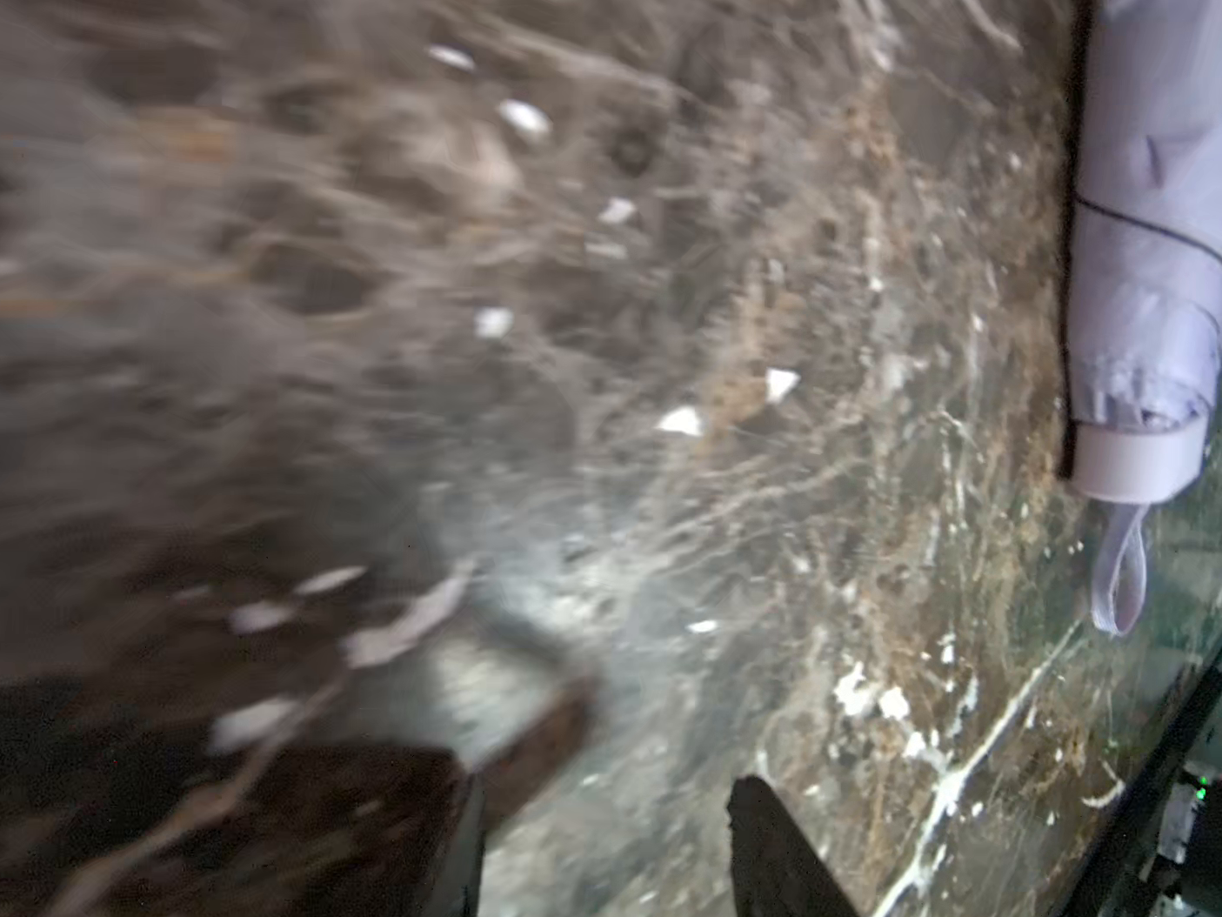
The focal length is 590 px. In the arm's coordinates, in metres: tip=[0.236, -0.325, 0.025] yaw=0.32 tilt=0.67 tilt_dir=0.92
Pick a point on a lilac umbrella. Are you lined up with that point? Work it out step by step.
Lilac umbrella: pixel (1188, 25)
Going straight down, the gripper lands at: (557, 763)
Error right in the image ≈ 0.181 m
Error up in the image ≈ 0.156 m
Image right, in the arm's axes = (cos(yaw), sin(yaw)) = (cos(0.32), sin(0.32)) = (0.949, 0.315)
Image up, in the arm's axes = (-sin(yaw), cos(yaw)) = (-0.315, 0.949)
Move = error right * image right + error up * image up = 0.181 * (0.949, 0.315) + 0.156 * (-0.315, 0.949) = (0.123, 0.205) m
Target = tip + move = (0.236, -0.325) + (0.123, 0.205) = (0.359, -0.120) m
Distance to move = sqrt(0.123^2 + 0.205^2) = 0.239 m
Lined up (within 0.02 m)? 0.239 >= 0.02, so no
